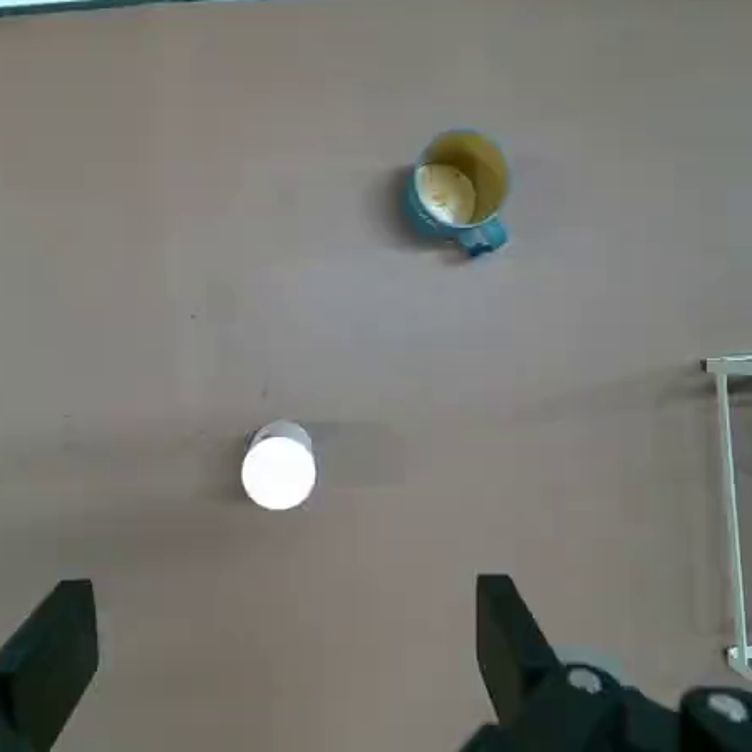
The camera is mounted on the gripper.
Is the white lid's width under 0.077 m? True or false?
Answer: True.
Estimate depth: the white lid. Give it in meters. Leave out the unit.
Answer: 0.508
